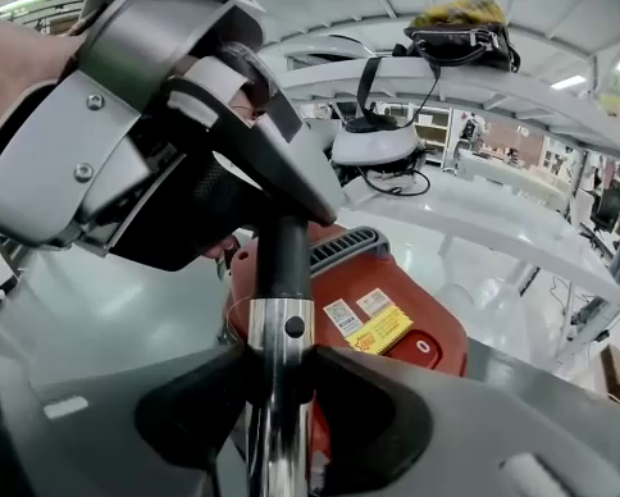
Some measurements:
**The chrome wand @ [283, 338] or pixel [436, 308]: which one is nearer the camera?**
the chrome wand @ [283, 338]

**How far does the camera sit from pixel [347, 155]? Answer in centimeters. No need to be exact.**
58 centimeters

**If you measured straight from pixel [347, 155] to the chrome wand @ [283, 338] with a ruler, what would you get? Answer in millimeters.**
621 millimeters

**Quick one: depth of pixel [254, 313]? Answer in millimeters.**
79 millimeters

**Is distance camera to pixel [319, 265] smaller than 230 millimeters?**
yes

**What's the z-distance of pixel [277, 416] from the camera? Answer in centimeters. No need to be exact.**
6 centimeters

